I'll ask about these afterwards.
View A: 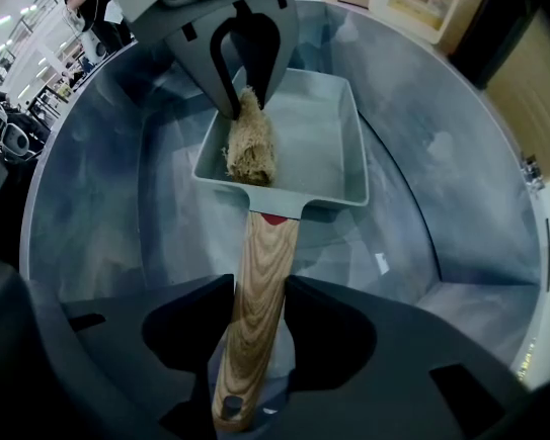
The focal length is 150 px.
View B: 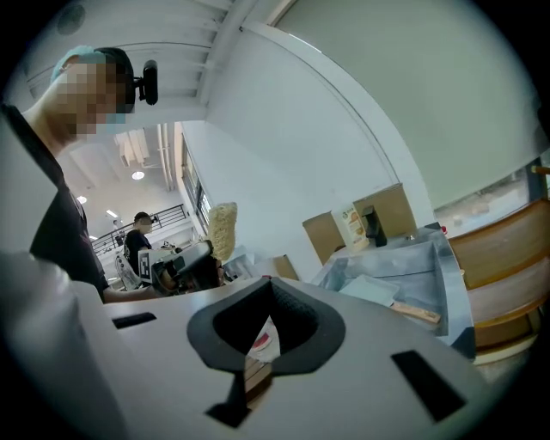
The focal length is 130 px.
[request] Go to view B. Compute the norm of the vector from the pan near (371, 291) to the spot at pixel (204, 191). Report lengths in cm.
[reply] About 275.9 cm.
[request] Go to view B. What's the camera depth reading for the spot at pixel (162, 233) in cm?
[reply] Approximately 456.0 cm.
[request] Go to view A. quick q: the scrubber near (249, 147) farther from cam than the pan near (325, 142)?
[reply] No.
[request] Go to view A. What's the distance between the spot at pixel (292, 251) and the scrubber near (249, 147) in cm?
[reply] It's about 9.2 cm.
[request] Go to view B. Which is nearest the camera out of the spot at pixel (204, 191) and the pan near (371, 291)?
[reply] The pan near (371, 291) is closer to the camera.
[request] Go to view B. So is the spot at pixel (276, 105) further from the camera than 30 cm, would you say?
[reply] Yes.
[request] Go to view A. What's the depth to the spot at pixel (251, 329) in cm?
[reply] 8.9 cm or so.
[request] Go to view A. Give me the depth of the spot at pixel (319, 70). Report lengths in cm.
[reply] About 20.5 cm from the camera.
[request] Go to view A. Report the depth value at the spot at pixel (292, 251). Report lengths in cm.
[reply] Estimated at 10.6 cm.
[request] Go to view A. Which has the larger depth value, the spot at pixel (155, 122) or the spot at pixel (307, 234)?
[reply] The farther one is the spot at pixel (155, 122).
